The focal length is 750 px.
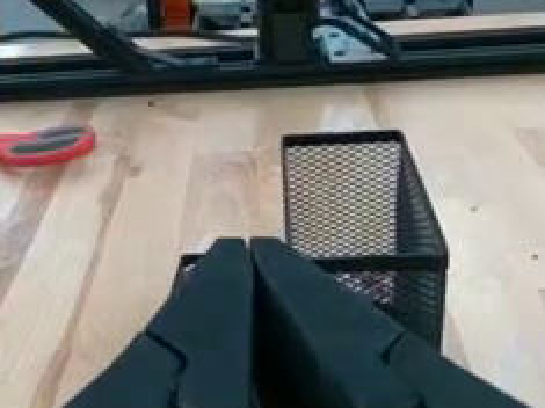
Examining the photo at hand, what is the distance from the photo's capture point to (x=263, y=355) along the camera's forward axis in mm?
90

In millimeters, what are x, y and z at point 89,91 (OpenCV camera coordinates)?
(-164, -100, 654)

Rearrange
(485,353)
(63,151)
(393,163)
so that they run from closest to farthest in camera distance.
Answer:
(393,163) → (485,353) → (63,151)

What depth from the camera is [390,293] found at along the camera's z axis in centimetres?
26.0

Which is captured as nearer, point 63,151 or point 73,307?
point 73,307

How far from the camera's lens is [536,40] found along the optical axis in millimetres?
697

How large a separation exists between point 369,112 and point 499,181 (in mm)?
136

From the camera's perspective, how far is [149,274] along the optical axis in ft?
1.38

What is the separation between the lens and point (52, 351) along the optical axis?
14.39 inches

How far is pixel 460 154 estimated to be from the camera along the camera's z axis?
1.762ft

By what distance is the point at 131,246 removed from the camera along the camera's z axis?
44.5 centimetres

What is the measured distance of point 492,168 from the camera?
0.52 meters

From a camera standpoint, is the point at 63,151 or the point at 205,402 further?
the point at 63,151

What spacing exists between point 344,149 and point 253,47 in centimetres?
39.6

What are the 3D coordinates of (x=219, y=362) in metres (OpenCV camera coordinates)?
(-0.005, 0.014, 0.070)

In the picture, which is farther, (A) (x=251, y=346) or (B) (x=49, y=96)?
(B) (x=49, y=96)

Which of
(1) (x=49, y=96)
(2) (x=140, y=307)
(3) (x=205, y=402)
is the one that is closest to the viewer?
(3) (x=205, y=402)

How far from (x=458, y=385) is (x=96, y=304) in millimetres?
349

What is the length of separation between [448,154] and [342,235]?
0.23m

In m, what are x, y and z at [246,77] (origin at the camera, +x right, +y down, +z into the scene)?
(-0.024, -0.110, 0.655)

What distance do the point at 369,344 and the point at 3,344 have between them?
13.17 inches

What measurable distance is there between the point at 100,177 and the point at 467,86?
1.029ft

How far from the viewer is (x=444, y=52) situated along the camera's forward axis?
67.6cm
